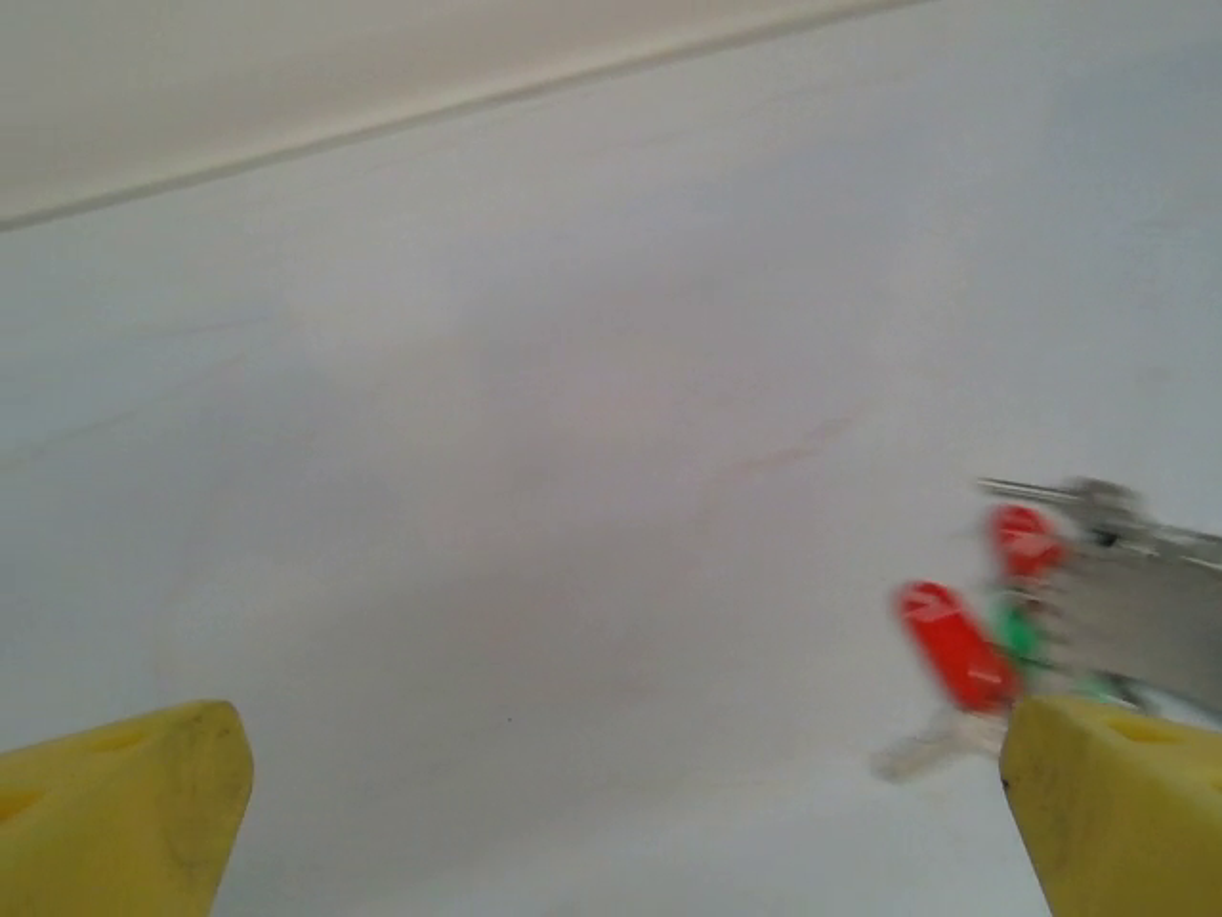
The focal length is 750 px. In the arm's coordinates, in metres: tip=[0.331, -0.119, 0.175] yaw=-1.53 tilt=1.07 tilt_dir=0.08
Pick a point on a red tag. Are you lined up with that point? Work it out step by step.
Red tag: at (955, 646)
Where the gripper would land if lowered vertically: (661, 882)
Gap right in the picture ~ 0.103 m
Gap up in the picture ~ 0.069 m
Picture right, in the arm's axes = (cos(yaw), sin(yaw)) = (cos(-1.53), sin(-1.53)) = (0.041, -0.999)
Picture up, in the arm's axes = (-sin(yaw), cos(yaw)) = (0.999, 0.041)
Move = gap right * picture right + gap up * picture up = 0.103 * (0.041, -0.999) + 0.069 * (0.999, 0.041) = (0.073, -0.100) m
Target = tip + move = (0.331, -0.119) + (0.073, -0.100) = (0.404, -0.219) m
Distance to move = sqrt(0.073**2 + (-0.100)**2) = 0.124 m
Lined up (within 0.02 m)? 0.124 >= 0.02, so no
